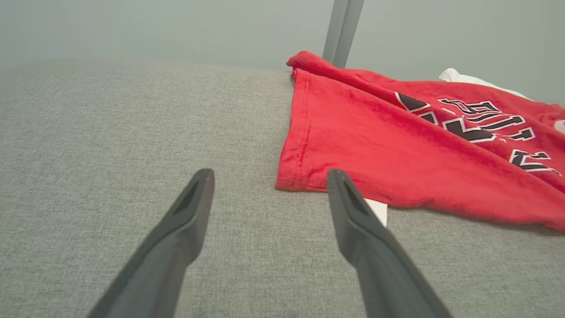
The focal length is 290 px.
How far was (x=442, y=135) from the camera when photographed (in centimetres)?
28.8

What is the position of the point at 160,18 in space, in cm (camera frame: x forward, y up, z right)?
(64.4, 33.3, -28.8)

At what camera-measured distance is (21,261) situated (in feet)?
0.492

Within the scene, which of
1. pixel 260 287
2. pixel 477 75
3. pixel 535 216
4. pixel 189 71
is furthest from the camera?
pixel 477 75

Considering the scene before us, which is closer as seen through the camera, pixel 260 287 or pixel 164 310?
pixel 164 310

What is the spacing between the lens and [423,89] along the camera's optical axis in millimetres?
392

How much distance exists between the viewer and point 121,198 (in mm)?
193

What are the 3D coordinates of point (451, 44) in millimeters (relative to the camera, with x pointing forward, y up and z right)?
(754, 297, 435)

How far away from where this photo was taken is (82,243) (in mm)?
164

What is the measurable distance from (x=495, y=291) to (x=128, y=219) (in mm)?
245

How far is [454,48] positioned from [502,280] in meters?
0.744

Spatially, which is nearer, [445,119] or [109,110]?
[109,110]

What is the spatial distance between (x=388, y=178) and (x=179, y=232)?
0.640 ft

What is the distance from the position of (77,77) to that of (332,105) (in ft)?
1.028

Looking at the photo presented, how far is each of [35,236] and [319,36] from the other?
2.272 ft

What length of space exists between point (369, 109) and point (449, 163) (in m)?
0.100

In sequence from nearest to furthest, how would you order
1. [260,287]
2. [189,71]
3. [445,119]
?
1. [260,287]
2. [445,119]
3. [189,71]

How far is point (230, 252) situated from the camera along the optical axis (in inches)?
6.94

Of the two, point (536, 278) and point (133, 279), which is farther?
point (536, 278)

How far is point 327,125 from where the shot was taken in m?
0.276

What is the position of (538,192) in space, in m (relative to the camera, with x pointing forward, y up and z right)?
(0.249, -0.028, 0.219)

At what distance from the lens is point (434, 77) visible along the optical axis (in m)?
0.808

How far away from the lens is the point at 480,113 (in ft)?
1.191
